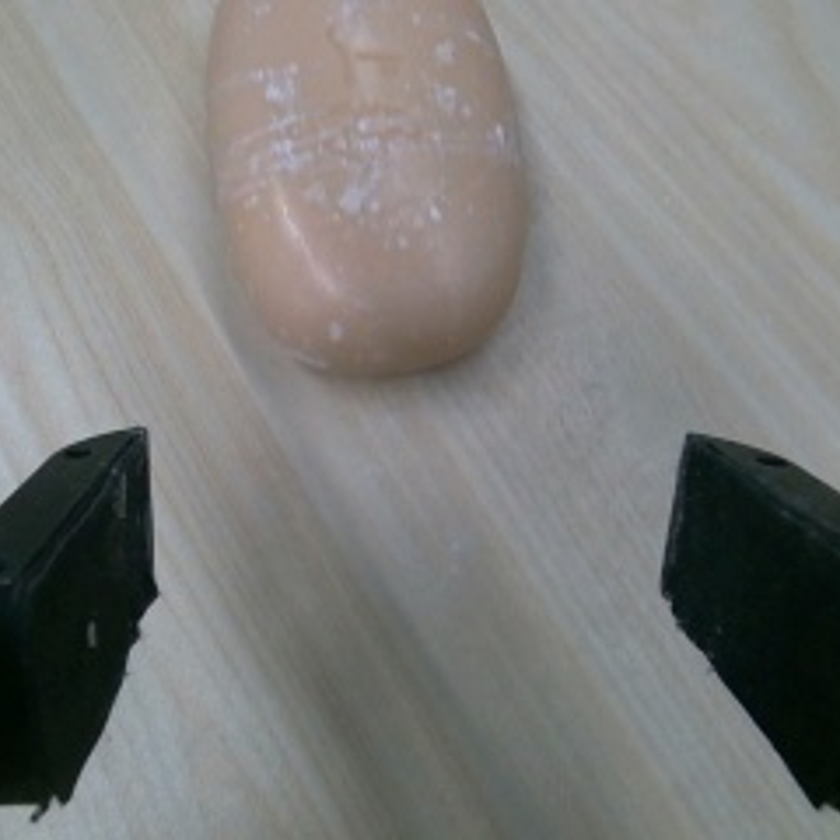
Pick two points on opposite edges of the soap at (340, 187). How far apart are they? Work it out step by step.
Actual size ~ 5.5 cm
Edge pixels: (215, 187), (523, 187)
Size in the image = 523 - 215 = 308 px
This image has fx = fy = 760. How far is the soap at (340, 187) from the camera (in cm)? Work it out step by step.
Distance = focal length * actual size / size in the image = 760 * 5.5 / 308 = 13.6 cm
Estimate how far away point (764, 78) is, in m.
0.162
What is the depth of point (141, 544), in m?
0.091
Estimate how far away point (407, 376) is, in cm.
15.1
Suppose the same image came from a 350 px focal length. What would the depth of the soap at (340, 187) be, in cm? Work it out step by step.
Distance = focal length * actual size / size in the image = 350 * 5.5 / 308 = 6.2 cm
